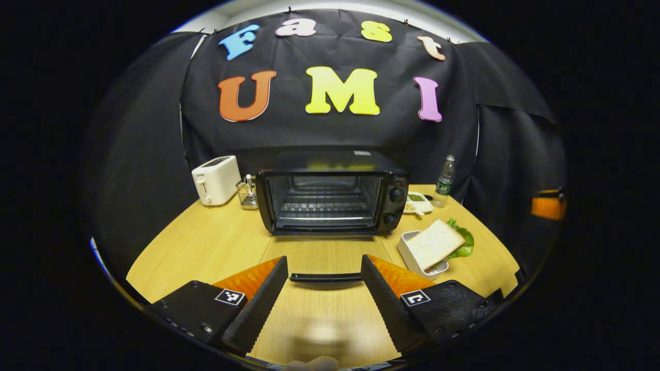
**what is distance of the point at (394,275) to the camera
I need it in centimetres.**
approx. 9.8 centimetres

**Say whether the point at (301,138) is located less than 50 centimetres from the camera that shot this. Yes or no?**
no

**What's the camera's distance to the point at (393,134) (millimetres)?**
approx. 679 millimetres

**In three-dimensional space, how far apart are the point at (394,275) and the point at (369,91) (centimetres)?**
approx. 79.0 centimetres

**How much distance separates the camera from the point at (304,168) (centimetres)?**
approx. 31.4 centimetres

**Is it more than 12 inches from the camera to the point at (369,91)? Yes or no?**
yes

